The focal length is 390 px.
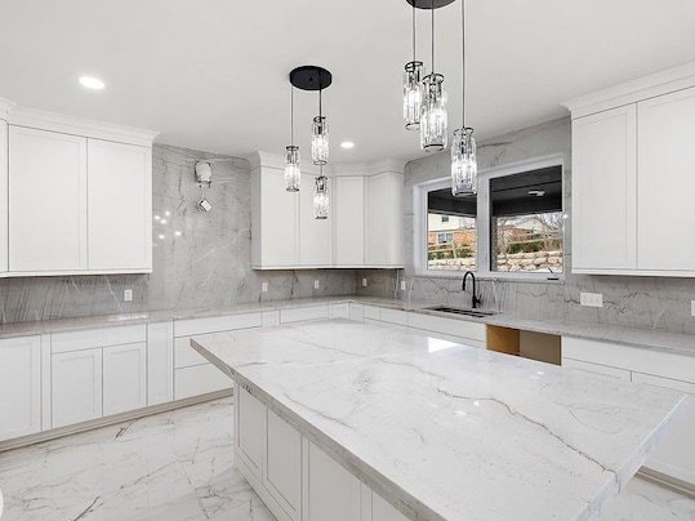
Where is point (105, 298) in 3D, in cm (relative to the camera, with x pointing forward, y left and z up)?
(354, 220, -35)

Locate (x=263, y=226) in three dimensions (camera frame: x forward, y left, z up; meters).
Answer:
(4.27, 0.91, 0.37)

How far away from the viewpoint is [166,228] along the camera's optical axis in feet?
12.8

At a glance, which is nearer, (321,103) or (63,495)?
(63,495)

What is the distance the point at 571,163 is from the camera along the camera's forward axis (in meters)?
3.04

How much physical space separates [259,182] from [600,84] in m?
3.10

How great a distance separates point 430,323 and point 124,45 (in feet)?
10.0

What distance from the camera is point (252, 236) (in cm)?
445

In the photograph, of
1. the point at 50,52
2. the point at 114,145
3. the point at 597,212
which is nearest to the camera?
the point at 50,52

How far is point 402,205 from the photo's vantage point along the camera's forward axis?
15.5ft

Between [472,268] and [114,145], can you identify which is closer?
[114,145]

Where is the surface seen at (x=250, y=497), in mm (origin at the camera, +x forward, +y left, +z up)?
(2193, 546, -1332)

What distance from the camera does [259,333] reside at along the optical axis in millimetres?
2480

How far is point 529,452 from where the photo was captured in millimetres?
981

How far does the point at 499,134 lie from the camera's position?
12.1 ft

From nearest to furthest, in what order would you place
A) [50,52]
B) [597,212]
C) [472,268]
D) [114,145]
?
[50,52] → [597,212] → [114,145] → [472,268]

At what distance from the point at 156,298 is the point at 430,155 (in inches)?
127

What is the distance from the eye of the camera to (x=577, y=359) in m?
2.62

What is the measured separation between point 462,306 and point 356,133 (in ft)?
6.59

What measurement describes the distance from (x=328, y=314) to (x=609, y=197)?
9.37 feet

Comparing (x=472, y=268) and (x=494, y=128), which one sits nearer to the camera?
(x=494, y=128)

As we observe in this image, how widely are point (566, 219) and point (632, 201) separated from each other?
662 mm

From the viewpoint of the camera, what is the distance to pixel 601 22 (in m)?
1.95
